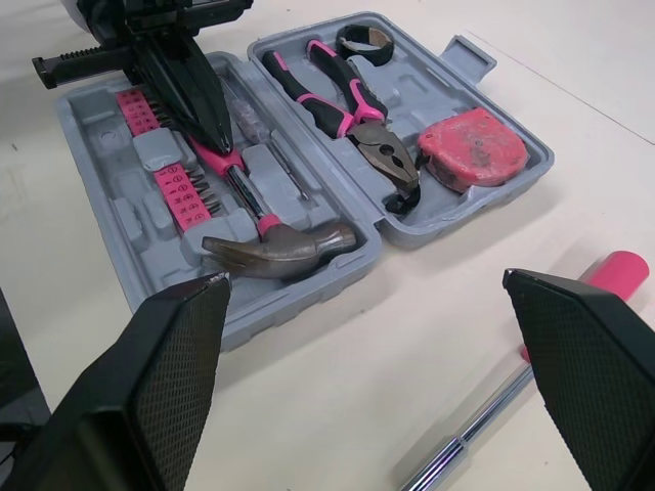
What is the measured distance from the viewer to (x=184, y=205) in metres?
0.214

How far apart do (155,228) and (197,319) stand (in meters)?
0.149

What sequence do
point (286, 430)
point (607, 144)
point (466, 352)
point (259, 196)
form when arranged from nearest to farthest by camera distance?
1. point (286, 430)
2. point (466, 352)
3. point (259, 196)
4. point (607, 144)

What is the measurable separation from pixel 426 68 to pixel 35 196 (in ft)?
0.893

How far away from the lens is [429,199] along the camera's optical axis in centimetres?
24.2

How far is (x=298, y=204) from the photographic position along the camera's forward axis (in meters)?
0.222

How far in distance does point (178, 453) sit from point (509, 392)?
155mm

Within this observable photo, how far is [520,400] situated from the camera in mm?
178

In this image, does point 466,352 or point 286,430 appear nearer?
point 286,430

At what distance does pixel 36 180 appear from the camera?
9.30 inches

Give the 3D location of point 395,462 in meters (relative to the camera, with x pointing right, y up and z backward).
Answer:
(0.026, -0.086, -0.161)

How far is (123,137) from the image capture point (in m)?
0.245

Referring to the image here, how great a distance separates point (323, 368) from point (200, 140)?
14.5 cm

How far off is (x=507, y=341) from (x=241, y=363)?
126 mm

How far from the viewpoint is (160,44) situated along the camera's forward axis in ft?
0.715

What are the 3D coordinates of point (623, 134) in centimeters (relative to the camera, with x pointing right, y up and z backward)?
(20.9, 8.2, -28.5)

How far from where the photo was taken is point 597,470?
70 mm

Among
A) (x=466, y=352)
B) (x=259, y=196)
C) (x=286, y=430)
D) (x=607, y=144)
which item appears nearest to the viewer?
(x=286, y=430)

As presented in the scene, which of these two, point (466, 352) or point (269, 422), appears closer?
point (269, 422)

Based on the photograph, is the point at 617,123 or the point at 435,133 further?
the point at 617,123

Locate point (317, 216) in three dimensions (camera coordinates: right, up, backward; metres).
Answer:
(-0.008, 0.018, -0.220)

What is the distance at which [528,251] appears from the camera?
221 mm

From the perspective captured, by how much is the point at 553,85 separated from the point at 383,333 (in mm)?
262
